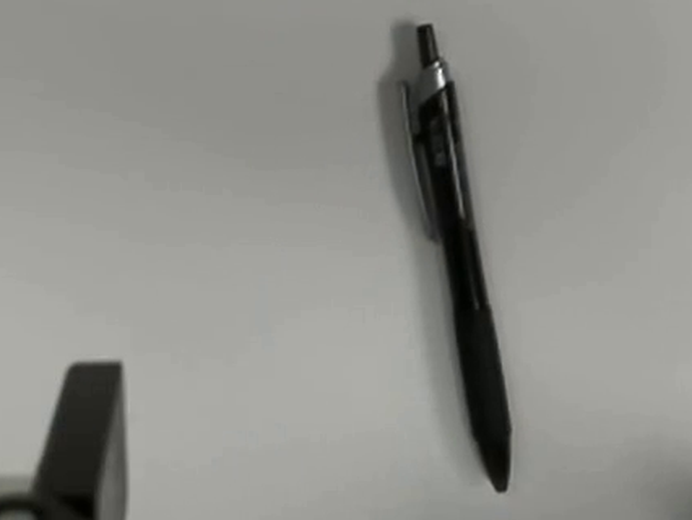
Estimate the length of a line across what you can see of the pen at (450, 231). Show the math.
Physical size ≈ 14.0 cm
Edge pixels: (416, 27), (494, 490)
Size in the image = √((494 - 416)² + (490 - 27)²) = 470 px
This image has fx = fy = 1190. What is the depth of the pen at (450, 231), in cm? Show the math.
Depth = focal length × physical size / size in the image = 1190 × 14.0 / 470 = 35.4 cm
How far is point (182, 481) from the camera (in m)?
0.383
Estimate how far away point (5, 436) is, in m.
0.388
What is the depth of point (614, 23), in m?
0.320
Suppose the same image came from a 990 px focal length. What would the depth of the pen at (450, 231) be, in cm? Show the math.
Depth = focal length × physical size / size in the image = 990 × 14.0 / 470 = 29.5 cm
